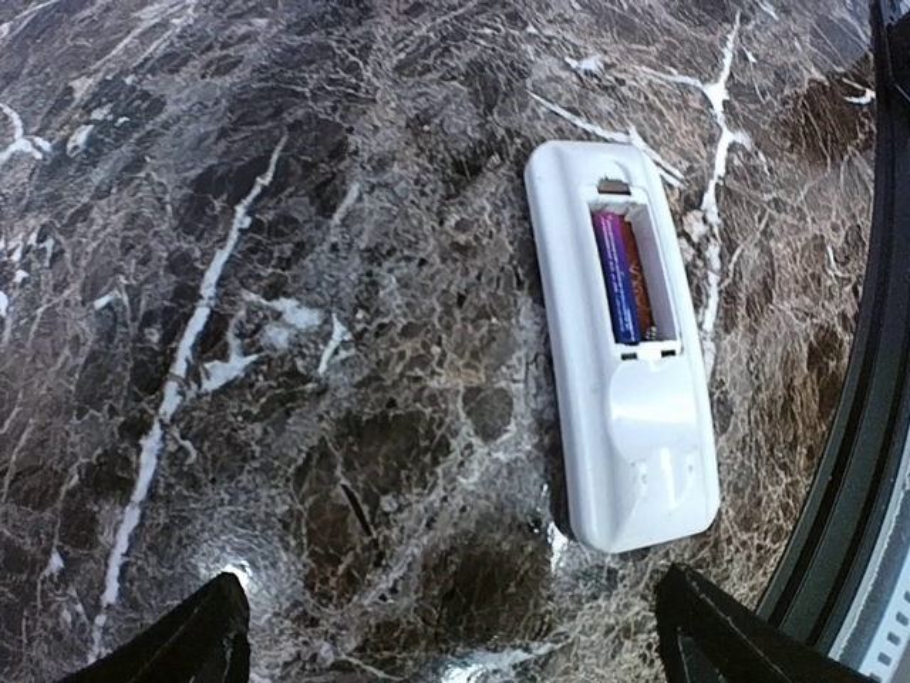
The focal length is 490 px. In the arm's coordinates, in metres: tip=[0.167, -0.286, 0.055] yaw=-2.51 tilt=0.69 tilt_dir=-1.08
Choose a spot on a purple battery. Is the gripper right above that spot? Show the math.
Purple battery: pixel (607, 224)
Where the gripper would land: (437, 565)
Error right in the picture ≈ 0.053 m
Error up in the picture ≈ 0.101 m
Picture right, in the arm's axes = (cos(yaw), sin(yaw)) = (cos(-2.51), sin(-2.51)) = (-0.807, -0.590)
Picture up, in the arm's axes = (-sin(yaw), cos(yaw)) = (0.590, -0.807)
Move = error right · picture right + error up · picture up = 0.053 · (-0.807, -0.590) + 0.101 · (0.590, -0.807) = (0.017, -0.113) m
Goal = tip + move = (0.167, -0.286) + (0.017, -0.113) = (0.184, -0.399) m
Length of the move = √(0.017² + (-0.113)²) = 0.114 m
Lined up (within 0.02 m)? 0.114 ≥ 0.02, so no
